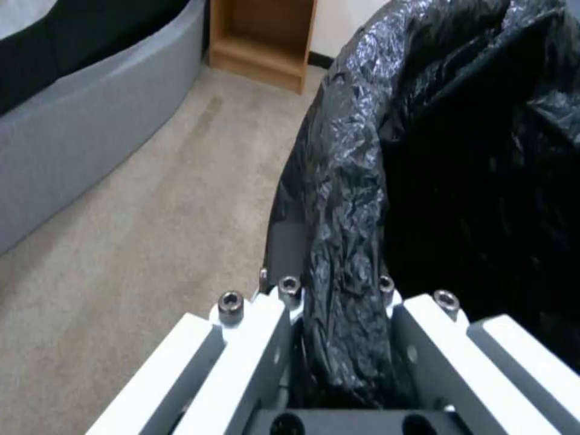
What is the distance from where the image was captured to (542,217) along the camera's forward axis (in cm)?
18.7

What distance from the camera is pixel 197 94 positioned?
1.054 m

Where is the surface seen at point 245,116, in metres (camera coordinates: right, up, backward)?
(-0.160, 0.262, -1.026)

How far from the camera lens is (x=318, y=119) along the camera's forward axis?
121 mm

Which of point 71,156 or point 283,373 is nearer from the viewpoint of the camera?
point 283,373

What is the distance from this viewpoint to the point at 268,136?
38.76 inches

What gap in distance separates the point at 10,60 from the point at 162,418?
621mm

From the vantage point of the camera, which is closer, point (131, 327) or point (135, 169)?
point (131, 327)

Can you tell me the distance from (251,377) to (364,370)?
0.110 feet

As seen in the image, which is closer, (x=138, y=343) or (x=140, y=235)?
(x=138, y=343)

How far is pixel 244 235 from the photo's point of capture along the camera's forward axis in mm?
688

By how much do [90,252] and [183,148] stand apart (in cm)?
34.6

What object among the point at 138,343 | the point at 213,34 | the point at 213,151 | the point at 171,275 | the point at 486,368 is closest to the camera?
the point at 486,368

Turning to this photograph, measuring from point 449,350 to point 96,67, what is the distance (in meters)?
0.778

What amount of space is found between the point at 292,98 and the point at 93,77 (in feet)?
2.397

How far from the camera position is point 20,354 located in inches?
17.48

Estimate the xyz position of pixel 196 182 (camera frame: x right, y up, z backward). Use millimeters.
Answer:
(-247, 68, -765)

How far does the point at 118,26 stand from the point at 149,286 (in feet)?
1.550

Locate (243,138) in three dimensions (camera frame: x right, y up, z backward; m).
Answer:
(-0.152, 0.190, -0.942)

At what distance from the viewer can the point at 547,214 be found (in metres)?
0.185

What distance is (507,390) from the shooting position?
0.205 feet

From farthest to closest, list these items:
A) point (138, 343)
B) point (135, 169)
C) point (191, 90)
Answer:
1. point (191, 90)
2. point (135, 169)
3. point (138, 343)

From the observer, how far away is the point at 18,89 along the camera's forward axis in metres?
0.491
